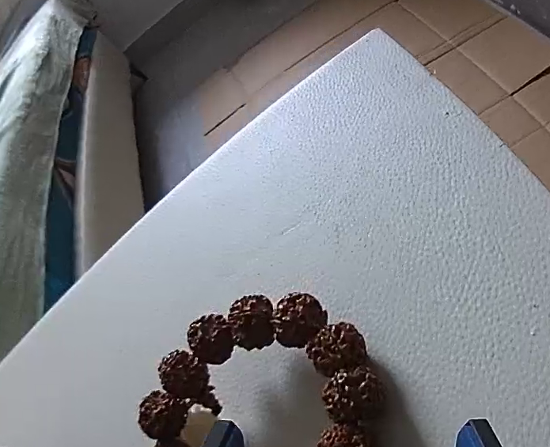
the point at (237,107) depth (from camera): 115.4 cm
point-to-point distance the point at (237,107)–the point at (375,127): 98.7 cm
the point at (486,229) depth from viewpoint: 15.1 cm
3D distance between the point at (409,81) and the point at (486,229): 8.6 cm
the point at (375,127) z-depth: 20.5 cm
the point at (409,81) range from camera: 20.6 cm
distance from the point at (133,433) to the point at (283,55): 108.6 cm
